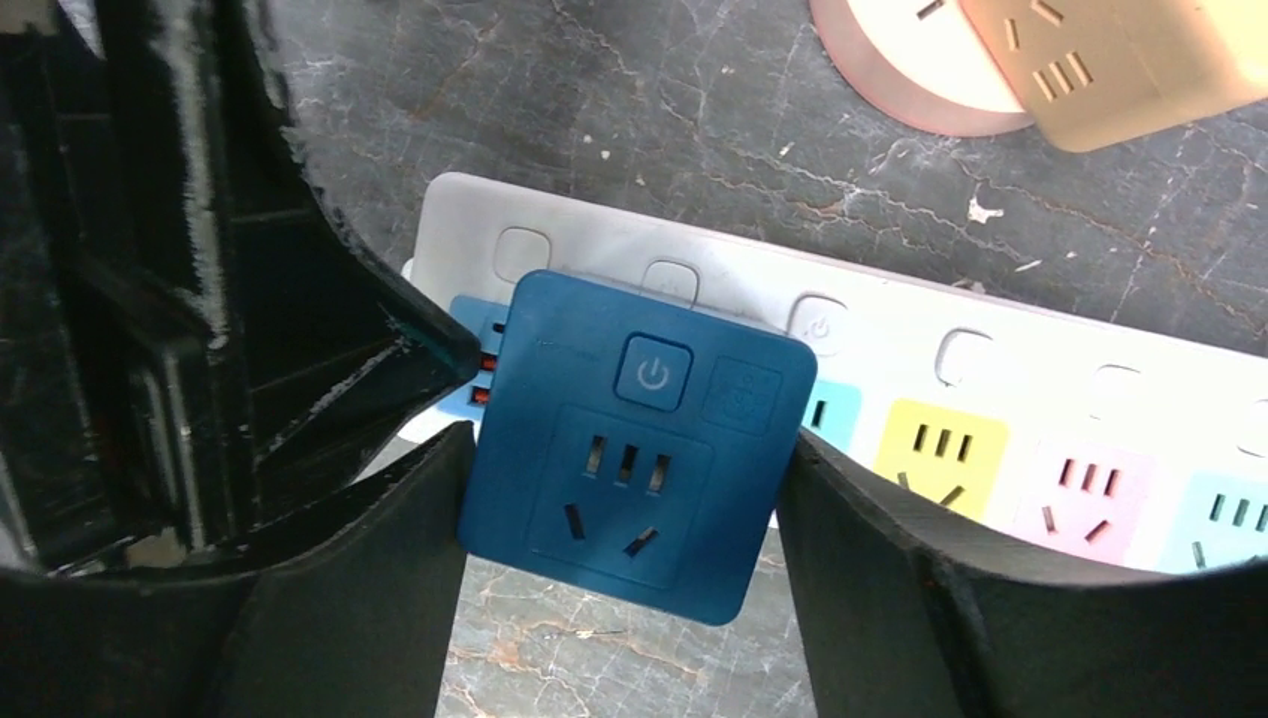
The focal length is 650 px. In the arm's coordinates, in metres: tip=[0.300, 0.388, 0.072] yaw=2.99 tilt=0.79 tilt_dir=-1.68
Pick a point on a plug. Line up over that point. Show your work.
Plug: at (649, 395)
Spot straight below the gripper: (623, 433)
Error right in the image ~ 0.006 m
Error up in the image ~ 0.013 m
Image right, in the arm's axes = (cos(yaw), sin(yaw)) = (cos(2.99), sin(2.99)) = (-0.989, 0.151)
Image up, in the arm's axes = (-sin(yaw), cos(yaw)) = (-0.151, -0.989)
Move = error right * image right + error up * image up = 0.006 * (-0.989, 0.151) + 0.013 * (-0.151, -0.989) = (-0.008, -0.012) m
New position = tip + move = (0.300, 0.388) + (-0.008, -0.012) = (0.292, 0.376) m
Length of the move = sqrt((-0.008)**2 + (-0.012)**2) = 0.014 m
Lined up already (within 0.02 m)? 0.014 < 0.02, so yes
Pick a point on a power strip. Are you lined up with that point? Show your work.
Power strip: at (1075, 427)
Spot straight below the gripper: (623, 433)
Error right in the image ~ 0.122 m
Error up in the image ~ -0.004 m
Image right, in the arm's axes = (cos(yaw), sin(yaw)) = (cos(2.99), sin(2.99)) = (-0.989, 0.151)
Image up, in the arm's axes = (-sin(yaw), cos(yaw)) = (-0.151, -0.989)
Move = error right * image right + error up * image up = 0.122 * (-0.989, 0.151) + (-0.004) * (-0.151, -0.989) = (-0.120, 0.022) m
New position = tip + move = (0.300, 0.388) + (-0.120, 0.022) = (0.180, 0.410) m
Length of the move = sqrt((-0.120)**2 + 0.022**2) = 0.122 m
Lined up (within 0.02 m)? 0.122 >= 0.02, so no
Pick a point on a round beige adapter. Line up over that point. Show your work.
Round beige adapter: at (909, 56)
Spot straight below the gripper: (623, 433)
Error right in the image ~ 0.074 m
Error up in the image ~ 0.094 m
Image right, in the arm's axes = (cos(yaw), sin(yaw)) = (cos(2.99), sin(2.99)) = (-0.989, 0.151)
Image up, in the arm's axes = (-sin(yaw), cos(yaw)) = (-0.151, -0.989)
Move = error right * image right + error up * image up = 0.074 * (-0.989, 0.151) + 0.094 * (-0.151, -0.989) = (-0.087, -0.082) m
New position = tip + move = (0.300, 0.388) + (-0.087, -0.082) = (0.213, 0.306) m
Length of the move = sqrt((-0.087)**2 + (-0.082)**2) = 0.120 m
Lined up already (within 0.02 m)? 0.120 >= 0.02, so no
